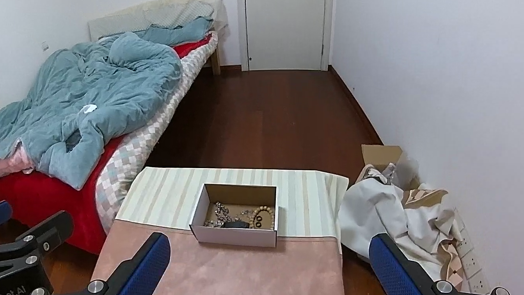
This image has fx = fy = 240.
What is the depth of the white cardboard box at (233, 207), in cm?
55.5
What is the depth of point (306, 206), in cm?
59.5
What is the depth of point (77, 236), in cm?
65.2
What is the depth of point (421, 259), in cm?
69.7
